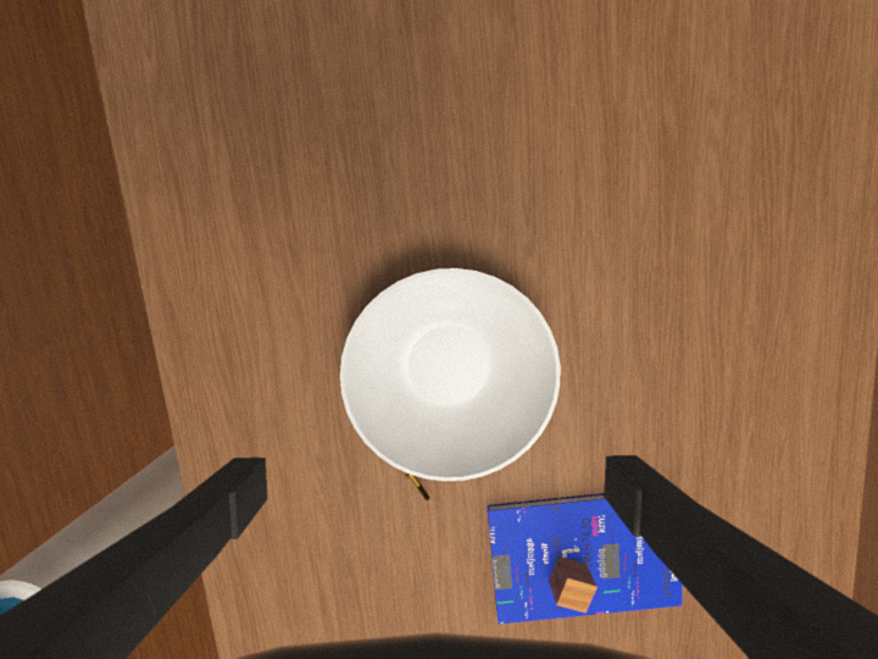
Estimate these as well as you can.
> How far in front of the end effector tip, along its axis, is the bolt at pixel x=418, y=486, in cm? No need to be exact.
Approx. 26 cm.
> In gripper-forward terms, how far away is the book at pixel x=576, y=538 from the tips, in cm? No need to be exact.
Around 26 cm to go.
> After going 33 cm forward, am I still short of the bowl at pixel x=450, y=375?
no
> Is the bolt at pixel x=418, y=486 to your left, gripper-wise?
yes
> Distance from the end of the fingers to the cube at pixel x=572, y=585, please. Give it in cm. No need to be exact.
Distance is 34 cm.
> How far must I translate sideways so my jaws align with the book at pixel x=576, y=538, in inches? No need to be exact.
It's 5 in right.
